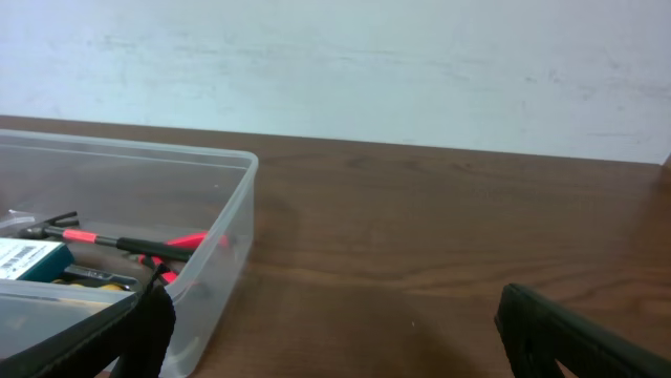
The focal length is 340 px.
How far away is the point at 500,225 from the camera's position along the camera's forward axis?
42.4cm

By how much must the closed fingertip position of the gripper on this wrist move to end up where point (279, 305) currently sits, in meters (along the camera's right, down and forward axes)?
(-0.047, 0.070, 0.208)

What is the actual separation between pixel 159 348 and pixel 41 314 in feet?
0.53

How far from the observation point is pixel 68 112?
0.61 metres

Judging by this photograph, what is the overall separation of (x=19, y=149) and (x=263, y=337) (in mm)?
308

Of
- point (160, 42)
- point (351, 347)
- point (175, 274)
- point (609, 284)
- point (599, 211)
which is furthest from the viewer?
point (160, 42)

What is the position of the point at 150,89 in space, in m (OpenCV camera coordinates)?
(-0.309, -0.166, 0.575)

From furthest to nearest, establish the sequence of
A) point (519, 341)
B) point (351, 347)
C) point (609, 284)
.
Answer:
1. point (609, 284)
2. point (351, 347)
3. point (519, 341)

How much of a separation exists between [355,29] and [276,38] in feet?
0.40

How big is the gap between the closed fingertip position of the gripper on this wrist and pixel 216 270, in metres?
0.18

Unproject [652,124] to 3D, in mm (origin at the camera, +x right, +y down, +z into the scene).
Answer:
(539, -106, 568)

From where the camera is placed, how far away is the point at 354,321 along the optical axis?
0.29m

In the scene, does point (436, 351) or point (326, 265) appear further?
point (326, 265)

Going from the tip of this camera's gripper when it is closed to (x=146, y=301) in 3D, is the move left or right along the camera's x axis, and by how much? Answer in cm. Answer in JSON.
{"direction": "left", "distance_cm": 4.6}

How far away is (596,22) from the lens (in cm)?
49.4

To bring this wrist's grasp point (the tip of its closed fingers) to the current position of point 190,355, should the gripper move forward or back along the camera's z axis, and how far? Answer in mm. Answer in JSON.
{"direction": "forward", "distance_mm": 146}

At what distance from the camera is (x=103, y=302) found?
18.4cm

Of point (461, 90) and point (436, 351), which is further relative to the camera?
point (461, 90)

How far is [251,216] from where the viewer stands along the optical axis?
0.34 meters

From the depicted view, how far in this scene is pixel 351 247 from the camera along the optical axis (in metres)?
0.37

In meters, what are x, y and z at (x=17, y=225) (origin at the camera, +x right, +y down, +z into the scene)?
(-0.350, 0.042, 0.375)

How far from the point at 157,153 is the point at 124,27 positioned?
12.77 inches

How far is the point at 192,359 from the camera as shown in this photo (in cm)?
24.8

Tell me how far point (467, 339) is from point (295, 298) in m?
0.15

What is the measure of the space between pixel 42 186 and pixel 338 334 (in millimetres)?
351

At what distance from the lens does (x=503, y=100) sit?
56.0 centimetres

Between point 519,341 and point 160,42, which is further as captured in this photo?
point 160,42
